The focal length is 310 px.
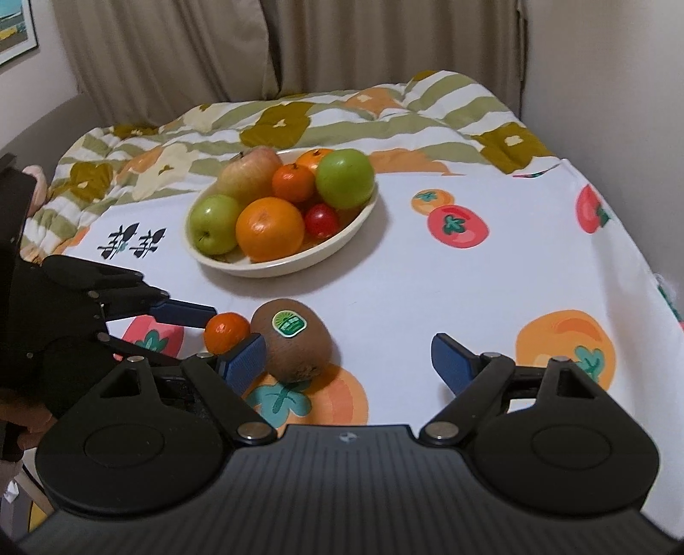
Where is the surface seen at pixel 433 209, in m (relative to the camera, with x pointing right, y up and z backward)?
(0.089, 0.054, -0.312)

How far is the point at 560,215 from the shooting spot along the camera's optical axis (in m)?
0.281

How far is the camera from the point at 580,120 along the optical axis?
0.737 meters

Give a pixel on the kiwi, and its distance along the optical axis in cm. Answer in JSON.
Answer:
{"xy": [296, 343], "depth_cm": 18.3}

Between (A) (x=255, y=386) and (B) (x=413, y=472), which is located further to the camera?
(A) (x=255, y=386)

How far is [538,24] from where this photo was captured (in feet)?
2.543

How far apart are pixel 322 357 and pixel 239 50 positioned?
124.8 centimetres

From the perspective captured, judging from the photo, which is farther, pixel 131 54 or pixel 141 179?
pixel 131 54

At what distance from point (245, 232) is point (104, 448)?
0.733 ft

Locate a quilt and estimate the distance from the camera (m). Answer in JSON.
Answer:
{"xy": [299, 115], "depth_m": 0.901}

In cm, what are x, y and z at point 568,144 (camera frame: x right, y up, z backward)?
(76.3, 40.5, -84.0)

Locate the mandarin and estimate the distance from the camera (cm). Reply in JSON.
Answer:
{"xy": [225, 332], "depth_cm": 19.9}

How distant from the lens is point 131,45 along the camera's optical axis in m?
0.995

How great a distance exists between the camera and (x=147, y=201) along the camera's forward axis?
41.7cm

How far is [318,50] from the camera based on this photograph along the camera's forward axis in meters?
1.093

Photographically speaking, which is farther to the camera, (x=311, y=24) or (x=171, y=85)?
(x=171, y=85)

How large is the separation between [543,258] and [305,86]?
4.163 ft

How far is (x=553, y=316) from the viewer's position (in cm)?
20.7

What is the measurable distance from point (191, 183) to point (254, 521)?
90.6 centimetres

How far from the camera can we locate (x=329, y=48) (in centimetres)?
109.2
